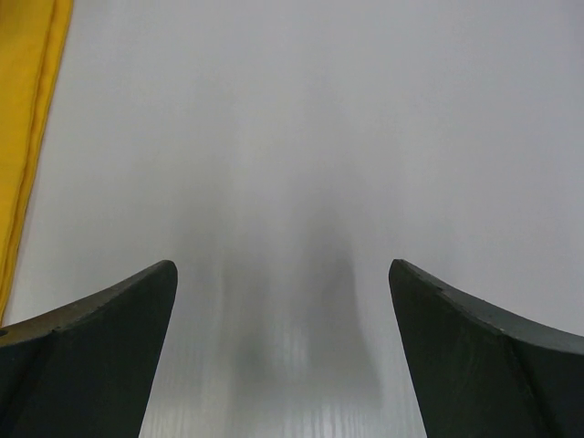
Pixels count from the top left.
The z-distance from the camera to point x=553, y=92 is 24.5 cm.
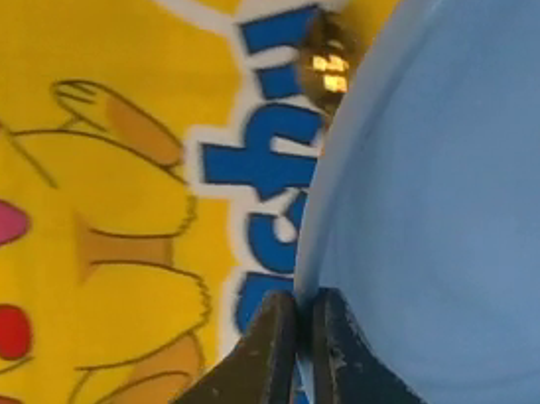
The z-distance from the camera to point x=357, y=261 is 15.4 cm.
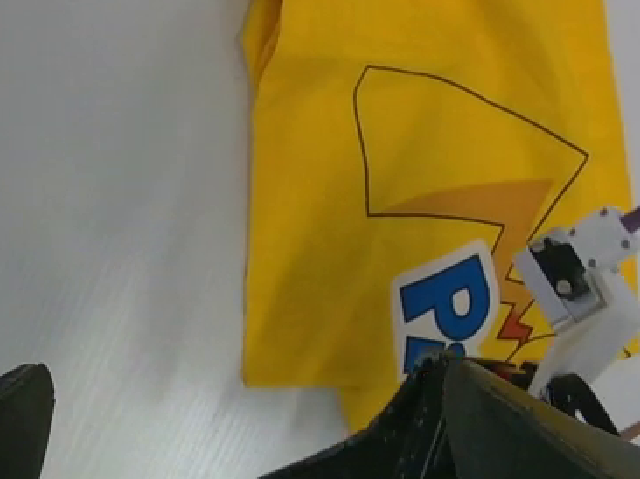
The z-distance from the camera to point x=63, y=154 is 33.4 cm.
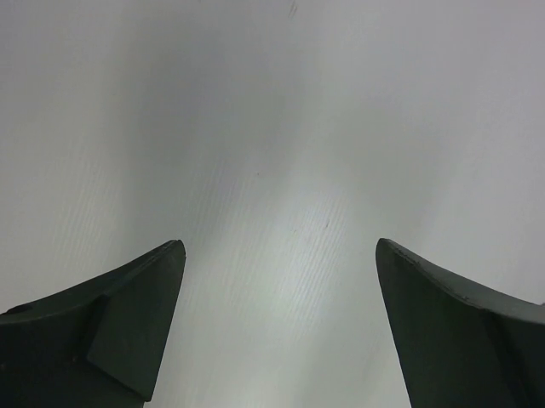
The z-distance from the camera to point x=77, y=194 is 27.0 cm.
